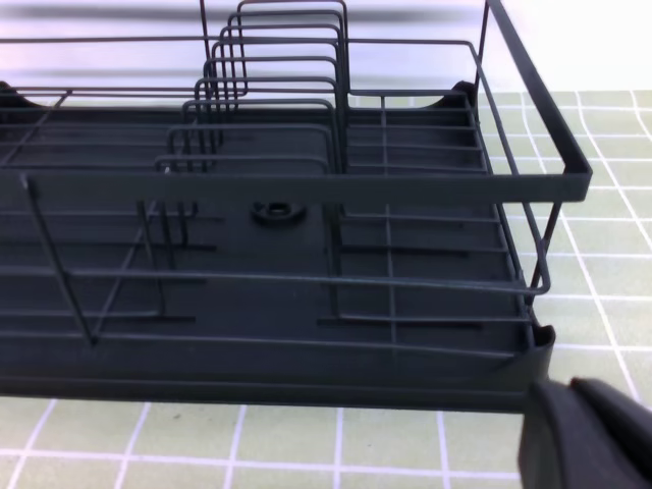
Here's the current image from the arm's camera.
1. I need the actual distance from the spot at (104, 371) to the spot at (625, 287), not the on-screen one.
11.5 in
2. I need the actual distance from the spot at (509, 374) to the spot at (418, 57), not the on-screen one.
13.3 in
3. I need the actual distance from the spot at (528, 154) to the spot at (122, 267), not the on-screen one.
12.2 in
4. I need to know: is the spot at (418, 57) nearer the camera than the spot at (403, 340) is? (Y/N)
N
